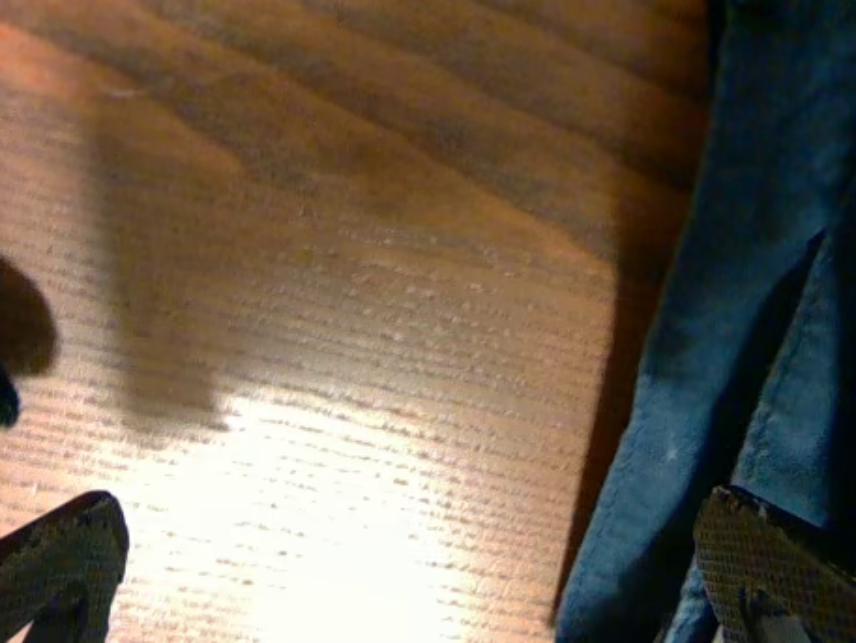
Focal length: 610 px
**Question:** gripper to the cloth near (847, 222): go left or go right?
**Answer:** right

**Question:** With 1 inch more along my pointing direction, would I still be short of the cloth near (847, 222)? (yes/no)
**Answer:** yes

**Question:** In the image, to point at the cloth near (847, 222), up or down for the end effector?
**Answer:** up

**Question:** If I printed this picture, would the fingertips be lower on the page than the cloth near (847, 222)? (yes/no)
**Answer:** yes

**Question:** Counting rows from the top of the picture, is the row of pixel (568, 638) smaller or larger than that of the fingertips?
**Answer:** larger

